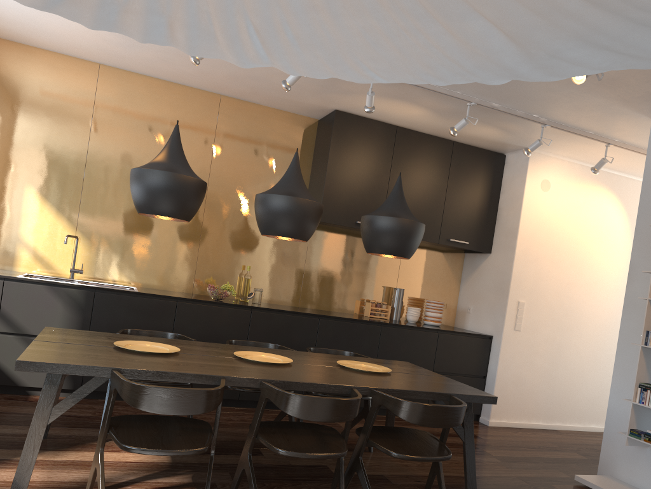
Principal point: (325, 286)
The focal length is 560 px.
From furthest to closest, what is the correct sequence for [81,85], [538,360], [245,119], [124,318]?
[538,360] > [245,119] > [81,85] > [124,318]

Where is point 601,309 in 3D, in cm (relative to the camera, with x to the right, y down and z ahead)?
(296, 25, 603)

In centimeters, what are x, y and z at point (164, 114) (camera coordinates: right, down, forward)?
(-147, -157, 515)

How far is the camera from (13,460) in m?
3.03

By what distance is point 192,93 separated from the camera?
522 cm

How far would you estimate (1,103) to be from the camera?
469 centimetres

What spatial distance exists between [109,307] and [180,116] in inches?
75.9

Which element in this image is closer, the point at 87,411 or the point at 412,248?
the point at 412,248

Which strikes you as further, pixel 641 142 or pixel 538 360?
pixel 538 360

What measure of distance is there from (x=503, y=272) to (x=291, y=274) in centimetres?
215

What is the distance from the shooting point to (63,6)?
0.62 metres

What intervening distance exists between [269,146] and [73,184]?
6.00 ft

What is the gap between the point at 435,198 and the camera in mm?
5656

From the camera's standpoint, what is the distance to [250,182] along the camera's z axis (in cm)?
546

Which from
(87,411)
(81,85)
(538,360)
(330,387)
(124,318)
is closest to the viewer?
(330,387)

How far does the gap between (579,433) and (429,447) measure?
360cm

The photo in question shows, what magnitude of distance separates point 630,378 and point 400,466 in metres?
1.87

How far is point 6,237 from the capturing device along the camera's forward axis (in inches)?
188

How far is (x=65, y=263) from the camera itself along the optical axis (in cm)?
494

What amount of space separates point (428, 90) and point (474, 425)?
3188 mm

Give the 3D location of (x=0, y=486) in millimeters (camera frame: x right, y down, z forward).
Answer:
(-1554, 954, 2687)

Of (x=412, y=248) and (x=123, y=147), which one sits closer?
(x=412, y=248)

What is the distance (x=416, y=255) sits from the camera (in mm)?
6160
